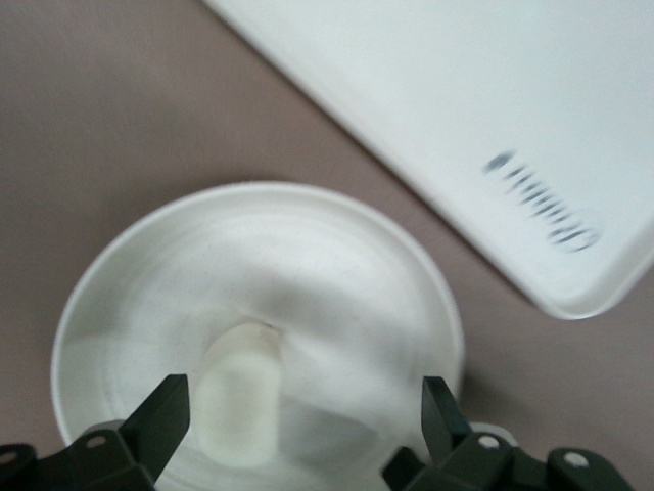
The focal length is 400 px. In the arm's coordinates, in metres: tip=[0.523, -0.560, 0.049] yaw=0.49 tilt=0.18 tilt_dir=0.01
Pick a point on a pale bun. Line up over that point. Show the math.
Pale bun: at (240, 409)
Going straight down, the gripper lands at: (296, 351)
Gap right in the image ≈ -0.027 m
Gap up in the image ≈ -0.008 m
Image right, in the arm's axes = (cos(yaw), sin(yaw)) = (cos(0.49), sin(0.49)) = (0.882, 0.471)
Image up, in the arm's axes = (-sin(yaw), cos(yaw)) = (-0.471, 0.882)
Move = gap right × image right + gap up × image up = -0.027 × (0.882, 0.471) + (-0.008) × (-0.471, 0.882) = (-0.020, -0.020) m
Target = tip + move = (0.523, -0.560) + (-0.020, -0.020) = (0.503, -0.580) m
Distance to move = √((-0.020)² + (-0.020)²) = 0.028 m
Lined up to begin with (within 0.02 m)? 0.028 ≥ 0.02, so no
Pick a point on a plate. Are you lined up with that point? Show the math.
Plate: at (307, 199)
Going straight down, the gripper lands at: (296, 351)
Gap right in the image ≈ 0.007 m
Gap up in the image ≈ 0.080 m
Image right, in the arm's axes = (cos(yaw), sin(yaw)) = (cos(0.49), sin(0.49)) = (0.882, 0.471)
Image up, in the arm's axes = (-sin(yaw), cos(yaw)) = (-0.471, 0.882)
Move = gap right × image right + gap up × image up = 0.007 × (0.882, 0.471) + 0.080 × (-0.471, 0.882) = (-0.032, 0.074) m
Target = tip + move = (0.523, -0.560) + (-0.032, 0.074) = (0.491, -0.486) m
Distance to move = √((-0.032)² + 0.074²) = 0.081 m
Lined up (within 0.02 m)? 0.081 ≥ 0.02, so no
